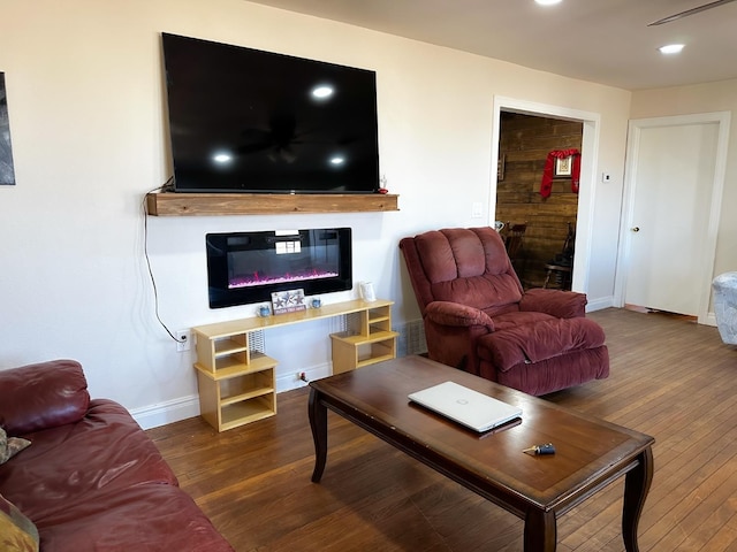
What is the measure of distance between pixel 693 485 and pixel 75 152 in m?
3.35

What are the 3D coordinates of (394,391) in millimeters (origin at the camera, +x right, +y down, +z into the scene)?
(110, 493, 2127)

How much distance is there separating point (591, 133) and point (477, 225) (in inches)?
76.3

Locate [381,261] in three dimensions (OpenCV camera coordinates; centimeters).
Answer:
(10, -11, 375)

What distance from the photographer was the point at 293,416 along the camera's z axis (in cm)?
297

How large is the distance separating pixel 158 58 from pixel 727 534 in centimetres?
341

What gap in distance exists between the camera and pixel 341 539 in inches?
75.5

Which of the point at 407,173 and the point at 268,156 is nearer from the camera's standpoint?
the point at 268,156

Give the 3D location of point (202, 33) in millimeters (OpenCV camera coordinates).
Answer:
(-920, -1341, 2760)

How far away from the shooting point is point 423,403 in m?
1.95

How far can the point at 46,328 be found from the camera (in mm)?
2486

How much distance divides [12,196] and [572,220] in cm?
562

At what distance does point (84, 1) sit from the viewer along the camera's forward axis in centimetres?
242

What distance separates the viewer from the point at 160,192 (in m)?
2.69

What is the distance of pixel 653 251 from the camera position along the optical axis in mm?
5594

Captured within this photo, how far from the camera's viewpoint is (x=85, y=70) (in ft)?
8.06

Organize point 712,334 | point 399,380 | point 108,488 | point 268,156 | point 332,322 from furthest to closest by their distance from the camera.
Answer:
point 712,334
point 332,322
point 268,156
point 399,380
point 108,488

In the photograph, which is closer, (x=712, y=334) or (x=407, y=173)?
(x=407, y=173)

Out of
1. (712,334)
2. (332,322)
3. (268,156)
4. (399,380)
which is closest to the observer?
(399,380)

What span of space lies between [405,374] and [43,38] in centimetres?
231

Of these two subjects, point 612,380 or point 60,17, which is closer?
point 60,17

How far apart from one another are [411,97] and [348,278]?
144 cm

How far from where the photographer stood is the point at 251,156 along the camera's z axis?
294cm
